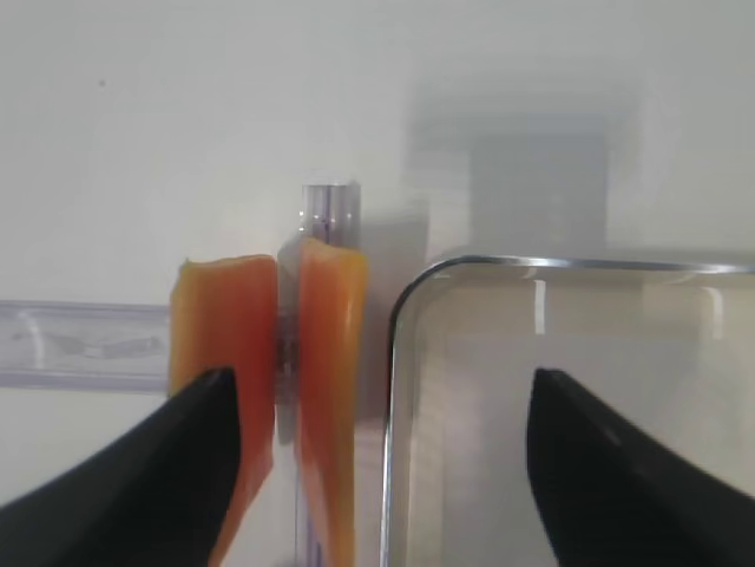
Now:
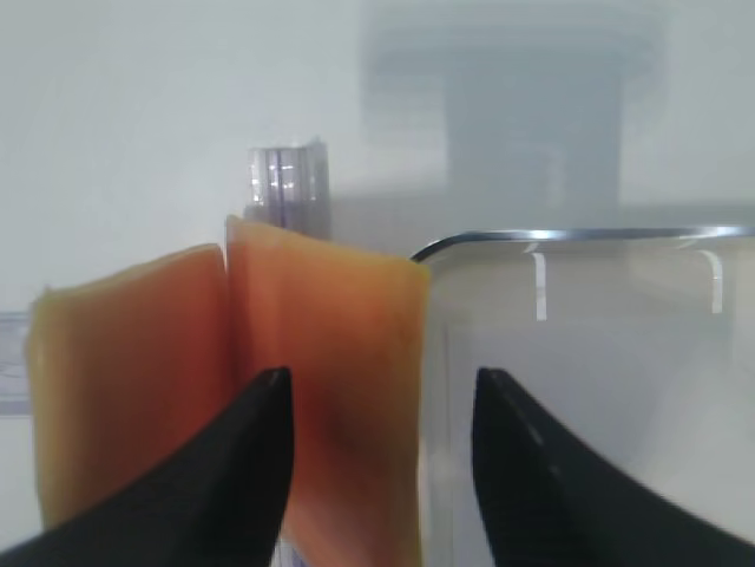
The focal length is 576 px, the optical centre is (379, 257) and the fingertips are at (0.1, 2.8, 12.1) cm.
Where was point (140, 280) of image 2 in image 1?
[233, 268]
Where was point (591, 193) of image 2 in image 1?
[584, 233]
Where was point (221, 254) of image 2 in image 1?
[275, 264]
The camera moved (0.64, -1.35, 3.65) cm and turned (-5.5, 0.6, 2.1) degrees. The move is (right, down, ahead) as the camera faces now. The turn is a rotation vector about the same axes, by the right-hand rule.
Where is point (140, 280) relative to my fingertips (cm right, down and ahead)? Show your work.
In image 1: (233, 268)
Lens distortion: small
Without the rotation = (233, 268) rotated by (5.5, -0.6, -2.1) degrees = (226, 218)
Shift in x = 226 - 140 = 86 px
Pixels from centre = 226 - 379 = -153 px
Depth = (focal length * move right - pixels from centre * move ahead) / shift = (576 * 0.64 - (-153) * 3.65) / 86 = (368.64 - (-558.45)) / 86 = 927.09 / 86 = 10.8 cm
Right of the camera = (x - centre x) * depth / focal length = (140 - 379) * 10.8 / 576 = -4.5 cm
Down from the camera = (y - centre y) * depth / focal length = (280 - 257) * 10.8 / 576 = 0.4 cm
From the fingertips = (right, down, depth) - fingertips = (-4.5, 0.4, 10.8) - (0.1, 2.8, 12.1) = (-4.6, -2.4, -1.3) cm
Between the fingers? no
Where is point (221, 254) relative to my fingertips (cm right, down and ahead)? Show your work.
In image 1: (275, 264)
Lens distortion: small
Without the rotation = (275, 264) rotated by (5.5, -0.6, -2.1) degrees = (268, 213)
Shift in x = 268 - 221 = 47 px
Pixels from centre = 268 - 379 = -111 px
Depth = (focal length * move right - pixels from centre * move ahead) / shift = (576 * 0.64 - (-111) * 3.65) / 47 = (368.64 - (-405.15)) / 47 = 773.79 / 47 = 16.5 cm
Right of the camera = (x - centre x) * depth / focal length = (221 - 379) * 16.5 / 576 = -4.5 cm
Down from the camera = (y - centre y) * depth / focal length = (254 - 257) * 16.5 / 576 = -0.1 cm
From the fingertips = (right, down, depth) - fingertips = (-4.5, -0.1, 16.5) - (0.1, 2.8, 12.1) = (-4.6, -2.9, 4.4) cm
Between the fingers? no
